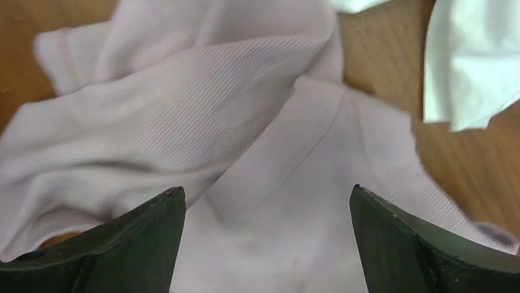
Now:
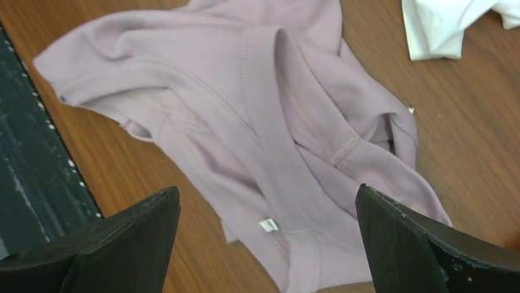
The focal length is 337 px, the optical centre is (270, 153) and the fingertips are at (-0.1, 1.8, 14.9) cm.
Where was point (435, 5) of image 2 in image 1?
[478, 80]
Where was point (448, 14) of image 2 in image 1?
[492, 96]
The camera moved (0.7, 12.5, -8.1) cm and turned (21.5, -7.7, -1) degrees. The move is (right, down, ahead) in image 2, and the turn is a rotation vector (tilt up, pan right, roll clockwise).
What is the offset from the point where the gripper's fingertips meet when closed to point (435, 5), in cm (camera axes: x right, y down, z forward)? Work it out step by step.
Same point in image 1: (478, 80)
Lens distortion: small
Without the rotation = (478, 80) rotated by (-21.5, 7.7, 1) degrees = (545, 212)
Parallax in y = 212 - 5 = 207 px
Pixels from centre = 212 - 153 = 59 px
Depth = (focal length × move down - pixels from centre × move ahead) / parallax = (337 × 12.5 - 59 × (-8.1)) / 207 = (4212.5 - (-477.9)) / 207 = 4690.4 / 207 = 22.7 cm
Right of the camera ≈ 11.3 cm
Down from the camera ≈ -10.1 cm
From the fingertips = (right, down, depth) - fingertips = (11.3, -10.1, 22.7) - (-0.1, 1.8, 14.9) = (11.4, -11.9, 7.8) cm
Between the fingers? no
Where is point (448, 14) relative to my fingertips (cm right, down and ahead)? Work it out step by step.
Same point in image 1: (492, 96)
Lens distortion: small
Without the rotation = (492, 96) rotated by (-21.5, 7.7, 1) degrees = (567, 230)
Parallax in y = 230 - 14 = 216 px
Pixels from centre = 230 - 153 = 77 px
Depth = (focal length × move down - pixels from centre × move ahead) / parallax = (337 × 12.5 - 77 × (-8.1)) / 216 = (4212.5 - (-623.7)) / 216 = 4836.2 / 216 = 22.4 cm
Right of the camera ≈ 12.1 cm
Down from the camera ≈ -9.3 cm
From the fingertips = (right, down, depth) - fingertips = (12.1, -9.3, 22.4) - (-0.1, 1.8, 14.9) = (12.2, -11.1, 7.5) cm
Between the fingers? no
